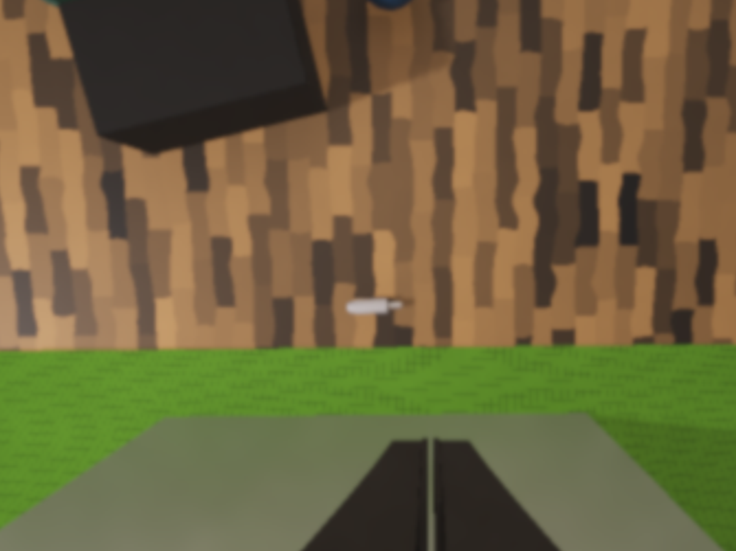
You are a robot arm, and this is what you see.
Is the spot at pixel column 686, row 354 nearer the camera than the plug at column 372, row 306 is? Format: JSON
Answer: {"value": false}
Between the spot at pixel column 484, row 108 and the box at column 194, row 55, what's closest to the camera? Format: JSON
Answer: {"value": "box at column 194, row 55"}
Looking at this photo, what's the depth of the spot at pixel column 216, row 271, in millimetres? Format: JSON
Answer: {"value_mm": 422}
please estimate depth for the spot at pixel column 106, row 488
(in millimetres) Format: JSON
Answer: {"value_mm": 962}
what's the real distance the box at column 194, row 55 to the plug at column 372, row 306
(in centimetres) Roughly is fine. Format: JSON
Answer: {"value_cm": 19}
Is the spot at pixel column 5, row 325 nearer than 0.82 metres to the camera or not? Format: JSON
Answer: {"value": true}
